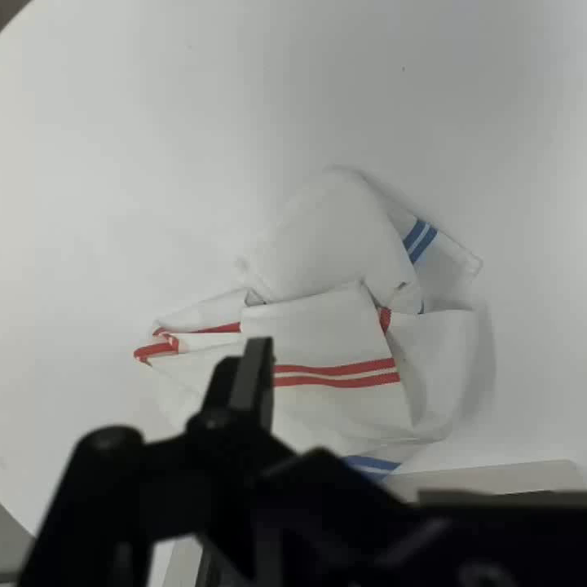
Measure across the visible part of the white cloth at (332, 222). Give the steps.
True size ≈ 11.4 cm
Endpoints: (328, 289), (337, 168)
Size in the image = √((337 - 328)² + (289 - 168)²) = 121 px
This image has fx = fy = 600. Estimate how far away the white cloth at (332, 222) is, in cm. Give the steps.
Distance from the camera = focal length × true size / size in the image = 600 × 11.4 / 121 = 56.5 cm
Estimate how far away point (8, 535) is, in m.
1.105
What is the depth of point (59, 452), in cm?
71.6
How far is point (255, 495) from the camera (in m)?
0.096
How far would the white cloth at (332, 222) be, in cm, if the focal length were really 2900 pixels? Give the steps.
Distance from the camera = focal length × true size / size in the image = 2900 × 11.4 / 121 = 273.2 cm
